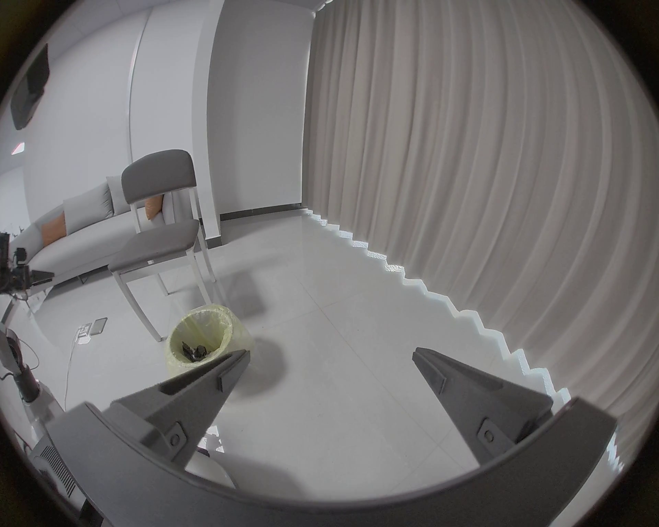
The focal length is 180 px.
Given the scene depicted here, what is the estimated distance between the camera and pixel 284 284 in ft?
3.541

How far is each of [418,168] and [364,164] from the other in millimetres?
478

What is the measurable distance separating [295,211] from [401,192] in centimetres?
164.2

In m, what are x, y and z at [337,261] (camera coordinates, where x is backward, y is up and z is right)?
(-1.353, 0.020, 0.055)

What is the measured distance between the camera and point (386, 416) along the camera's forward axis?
49.3 centimetres

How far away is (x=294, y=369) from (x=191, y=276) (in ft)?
3.262

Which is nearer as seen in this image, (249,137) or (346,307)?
(346,307)

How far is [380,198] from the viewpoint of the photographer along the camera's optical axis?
126.5cm

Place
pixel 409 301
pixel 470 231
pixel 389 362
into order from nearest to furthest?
pixel 389 362, pixel 470 231, pixel 409 301

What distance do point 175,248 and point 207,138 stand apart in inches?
41.72

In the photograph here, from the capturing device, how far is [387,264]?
1.380 m

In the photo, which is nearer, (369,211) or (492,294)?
(492,294)

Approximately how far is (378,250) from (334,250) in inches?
14.67

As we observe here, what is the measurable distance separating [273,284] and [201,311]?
0.542 m

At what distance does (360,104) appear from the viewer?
3.776 ft

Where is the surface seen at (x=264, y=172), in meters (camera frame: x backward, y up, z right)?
(-1.969, 1.129, -0.810)

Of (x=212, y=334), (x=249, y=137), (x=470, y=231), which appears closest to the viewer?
(x=212, y=334)

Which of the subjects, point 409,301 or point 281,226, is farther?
point 281,226

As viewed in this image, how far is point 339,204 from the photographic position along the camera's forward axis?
1750 millimetres

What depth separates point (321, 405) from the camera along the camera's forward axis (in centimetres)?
52.6

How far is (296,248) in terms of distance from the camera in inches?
58.31

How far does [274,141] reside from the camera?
1.844 meters

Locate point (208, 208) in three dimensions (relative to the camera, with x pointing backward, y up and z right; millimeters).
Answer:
(-1251, 458, -1003)
